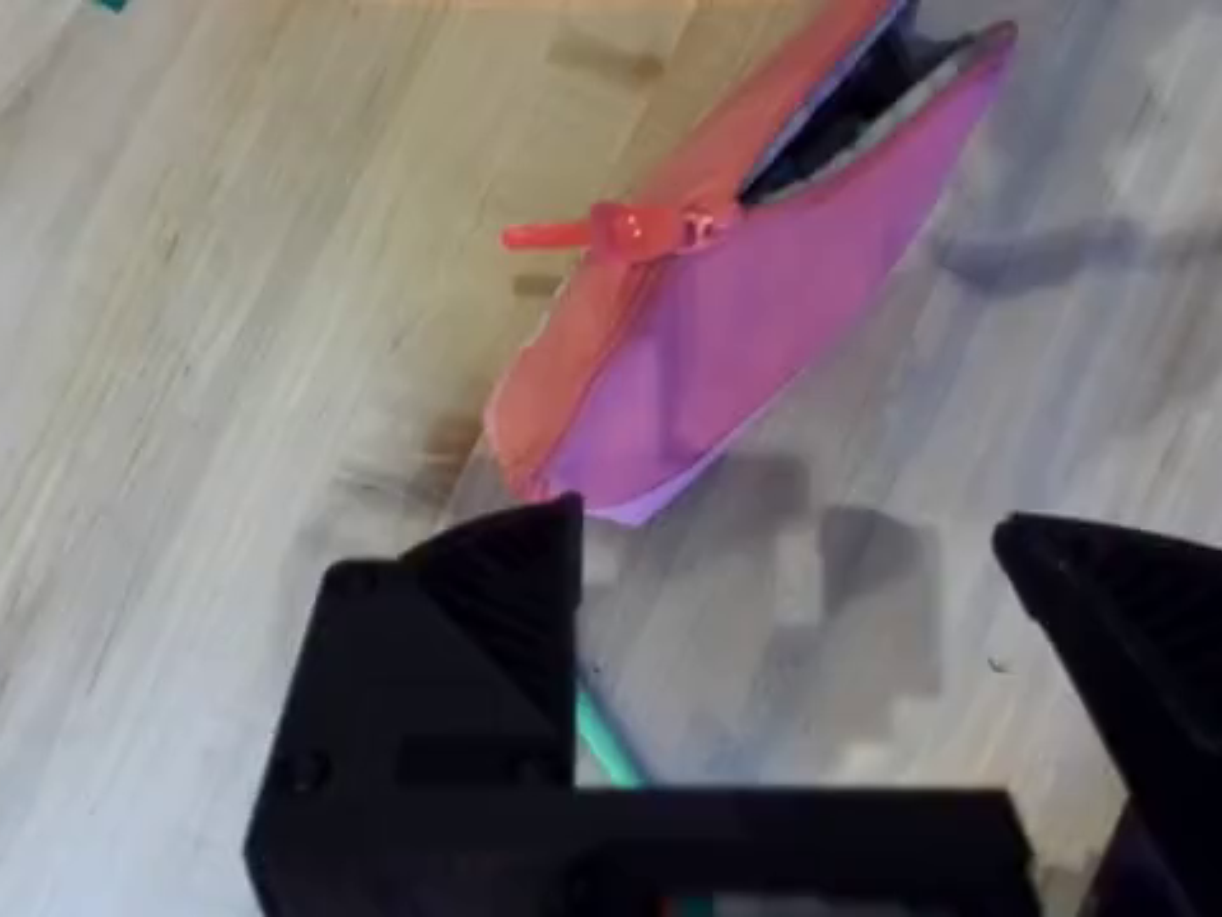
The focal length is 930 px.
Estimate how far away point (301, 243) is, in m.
0.373
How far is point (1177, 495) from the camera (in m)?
0.367
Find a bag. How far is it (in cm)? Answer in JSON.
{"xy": [734, 266], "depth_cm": 28.4}
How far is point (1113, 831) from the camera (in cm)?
35.5
